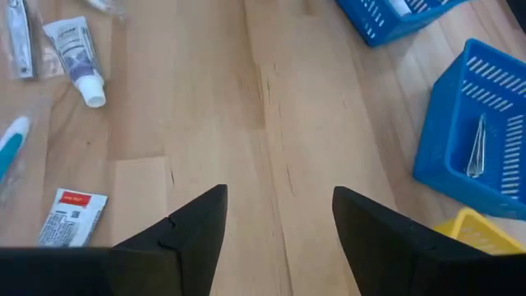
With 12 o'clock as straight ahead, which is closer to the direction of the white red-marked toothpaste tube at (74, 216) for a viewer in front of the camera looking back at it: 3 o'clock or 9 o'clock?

3 o'clock

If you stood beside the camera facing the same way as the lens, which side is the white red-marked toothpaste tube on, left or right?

left

